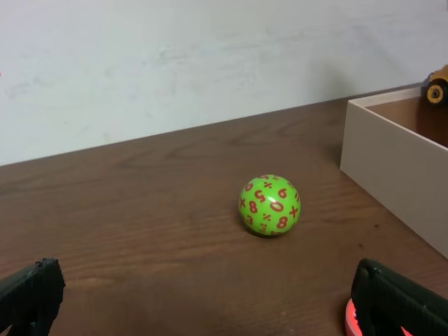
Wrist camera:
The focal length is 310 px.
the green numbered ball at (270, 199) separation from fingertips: 8.9 inches
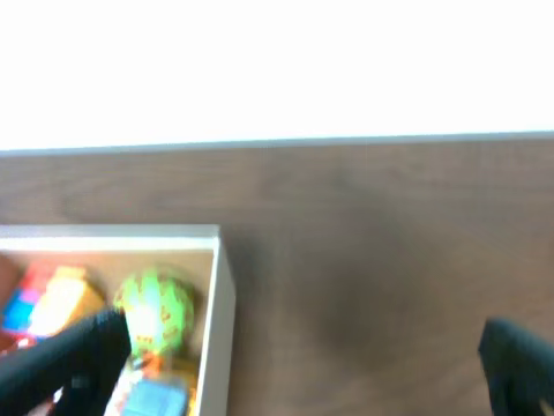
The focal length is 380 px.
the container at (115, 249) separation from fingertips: 9.6 inches
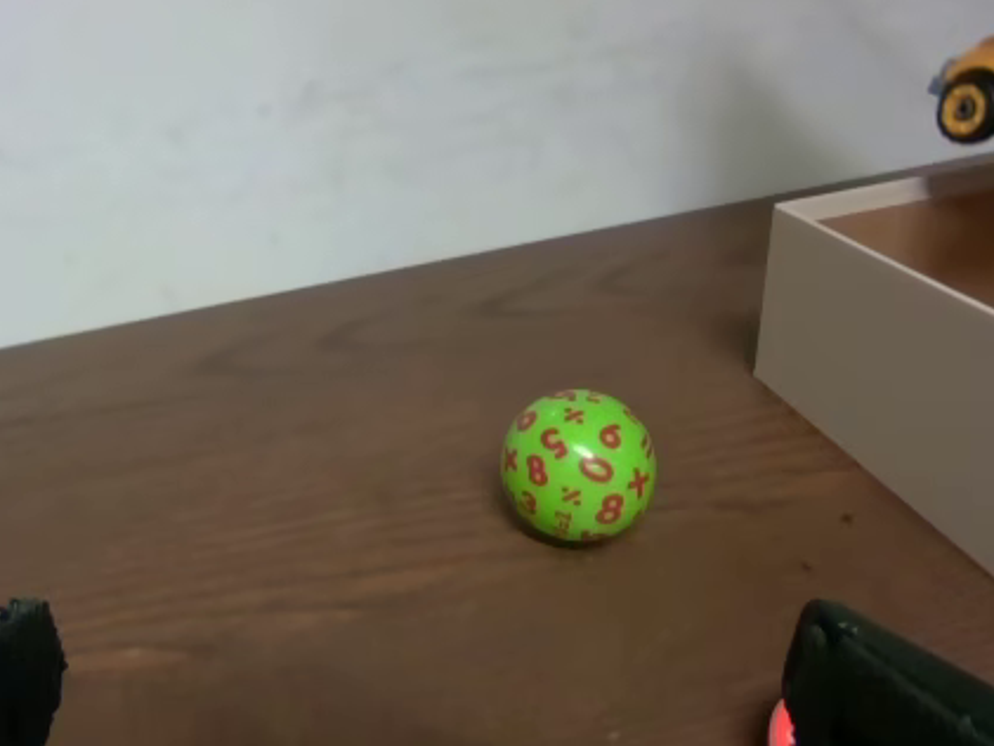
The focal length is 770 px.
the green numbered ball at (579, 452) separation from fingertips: 8.9 inches
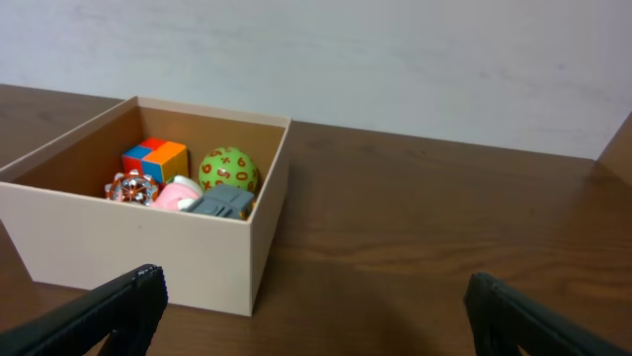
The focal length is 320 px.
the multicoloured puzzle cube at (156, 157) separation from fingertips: 12.1 inches
